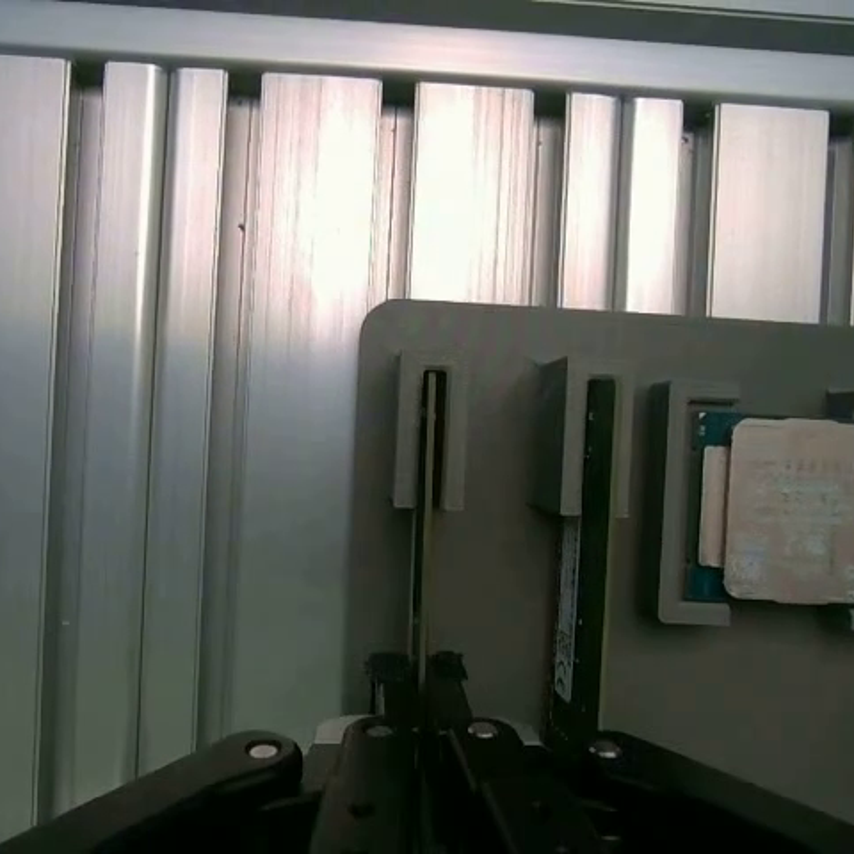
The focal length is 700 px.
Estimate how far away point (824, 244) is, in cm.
18.6
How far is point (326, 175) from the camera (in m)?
0.179
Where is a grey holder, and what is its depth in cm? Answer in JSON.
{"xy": [499, 604], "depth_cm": 17.1}
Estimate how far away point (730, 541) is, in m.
0.160
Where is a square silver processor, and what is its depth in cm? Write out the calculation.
Location: (801, 507)
Edges: (806, 603), (818, 420)
Apparent span = √((818 - 806)² + (603 - 420)²) = 183 px
Real span ≈ 4.3 cm
Distance from the camera = focal length · real span / apparent span = 700 · 4.3 / 183 = 16.4 cm
